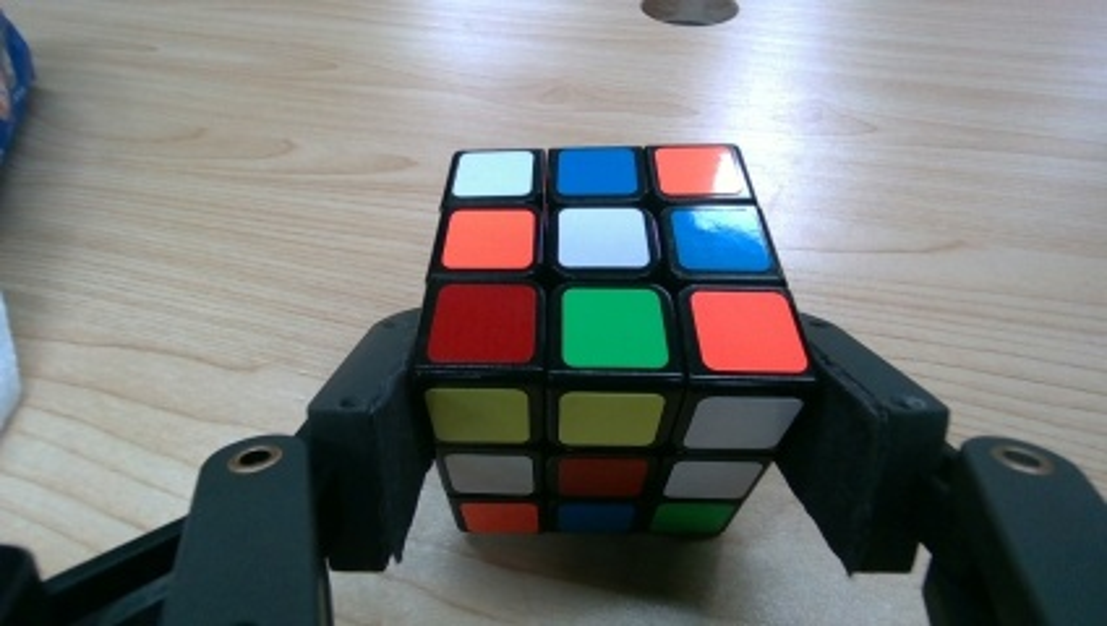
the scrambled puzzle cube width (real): 5.1 cm
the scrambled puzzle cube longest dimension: 7.3 cm
